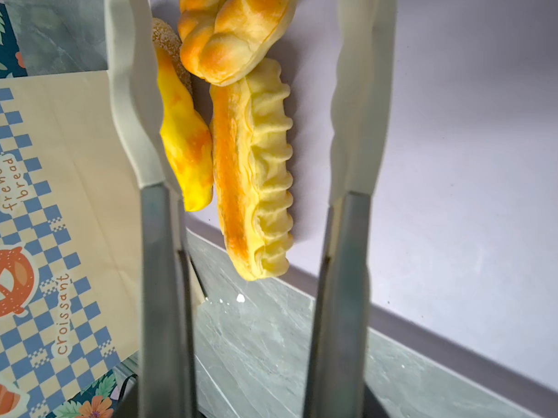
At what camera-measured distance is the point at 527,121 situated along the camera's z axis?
0.138 metres

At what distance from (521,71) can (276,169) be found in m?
0.118

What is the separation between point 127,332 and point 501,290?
0.949 feet

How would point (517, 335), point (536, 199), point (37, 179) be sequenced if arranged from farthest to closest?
1. point (37, 179)
2. point (517, 335)
3. point (536, 199)

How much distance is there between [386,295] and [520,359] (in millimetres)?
66

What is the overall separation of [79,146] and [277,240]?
238 millimetres

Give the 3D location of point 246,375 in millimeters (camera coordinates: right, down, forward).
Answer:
(-38, 172, 354)

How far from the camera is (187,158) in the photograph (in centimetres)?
19.6

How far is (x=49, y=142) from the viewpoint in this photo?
0.278 metres

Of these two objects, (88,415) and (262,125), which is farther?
(88,415)

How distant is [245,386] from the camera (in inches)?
14.28

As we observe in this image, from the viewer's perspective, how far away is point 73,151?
0.953 ft

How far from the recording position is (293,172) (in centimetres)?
22.0

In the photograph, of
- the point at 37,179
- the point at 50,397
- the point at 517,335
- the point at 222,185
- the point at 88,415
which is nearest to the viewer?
the point at 517,335

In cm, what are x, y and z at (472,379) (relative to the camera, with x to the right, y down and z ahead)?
(9.9, 8.3, 17.9)

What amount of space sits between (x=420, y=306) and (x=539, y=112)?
11.2cm

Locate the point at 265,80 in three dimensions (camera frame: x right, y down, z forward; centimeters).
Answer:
(-0.8, -6.8, 17.0)

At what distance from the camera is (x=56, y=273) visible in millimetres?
257

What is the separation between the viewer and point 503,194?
0.496ft

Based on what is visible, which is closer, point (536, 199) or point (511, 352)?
point (536, 199)

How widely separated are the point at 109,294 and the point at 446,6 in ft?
1.047

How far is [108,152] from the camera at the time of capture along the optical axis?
12.42 inches

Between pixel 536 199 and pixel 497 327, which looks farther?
pixel 497 327
